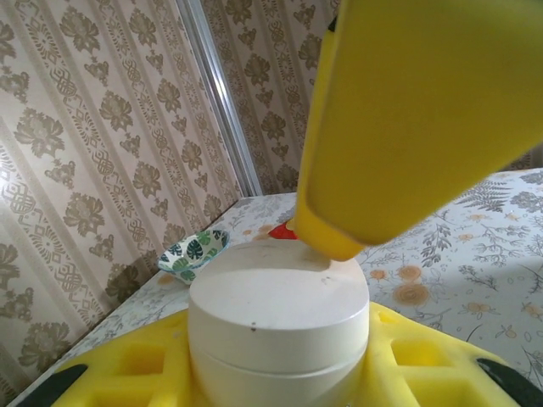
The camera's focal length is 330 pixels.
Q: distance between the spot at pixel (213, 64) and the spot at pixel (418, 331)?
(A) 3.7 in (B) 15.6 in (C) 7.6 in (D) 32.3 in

(D)

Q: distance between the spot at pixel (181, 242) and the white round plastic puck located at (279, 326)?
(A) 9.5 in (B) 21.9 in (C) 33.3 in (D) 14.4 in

(B)

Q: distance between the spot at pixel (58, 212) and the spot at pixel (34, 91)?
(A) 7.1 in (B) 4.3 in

(A)

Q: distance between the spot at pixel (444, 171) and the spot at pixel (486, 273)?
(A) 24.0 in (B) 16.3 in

(B)

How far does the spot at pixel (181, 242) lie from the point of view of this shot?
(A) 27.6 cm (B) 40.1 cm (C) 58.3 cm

(C)

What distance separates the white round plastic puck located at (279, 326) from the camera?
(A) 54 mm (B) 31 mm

(A)

